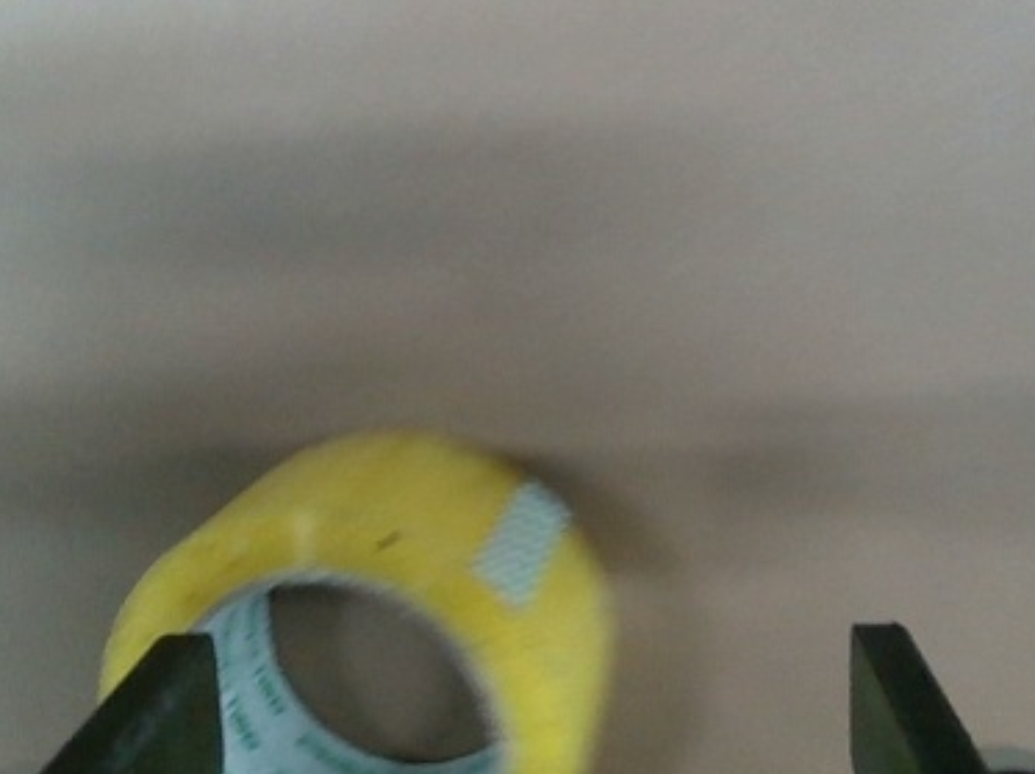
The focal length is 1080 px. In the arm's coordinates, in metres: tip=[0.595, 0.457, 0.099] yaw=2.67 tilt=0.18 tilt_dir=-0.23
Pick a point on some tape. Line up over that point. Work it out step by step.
Tape: at (412, 520)
Going straight down, the gripper lands at: (633, 440)
Error right in the picture ≈ -0.037 m
Error up in the picture ≈ -0.002 m
Picture right, in the arm's axes = (cos(yaw), sin(yaw)) = (cos(2.67), sin(2.67)) = (-0.891, 0.454)
Picture up, in the arm's axes = (-sin(yaw), cos(yaw)) = (-0.454, -0.891)
Move = error right * picture right + error up * picture up = -0.037 * (-0.891, 0.454) + (-0.002) * (-0.454, -0.891) = (0.034, -0.015) m
Target = tip + move = (0.595, 0.457) + (0.034, -0.015) = (0.629, 0.442) m
Distance to move = sqrt(0.034^2 + (-0.015)^2) = 0.037 m
Lined up already (within 0.02 m)? 0.037 >= 0.02, so no
